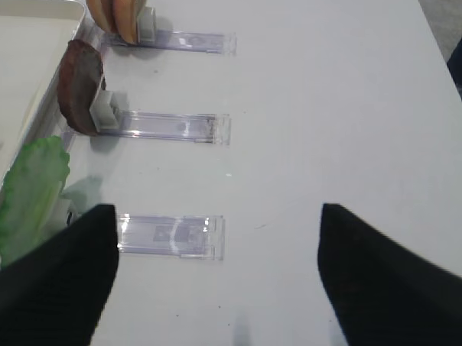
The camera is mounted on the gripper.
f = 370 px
**If the gripper were to line up with the lettuce leaf at (30, 197), would it shift left or right?**
Left

**How far away along the pointing direction is the lettuce leaf at (30, 197) from the gripper fingertips in cm?**
Roughly 13.1 cm

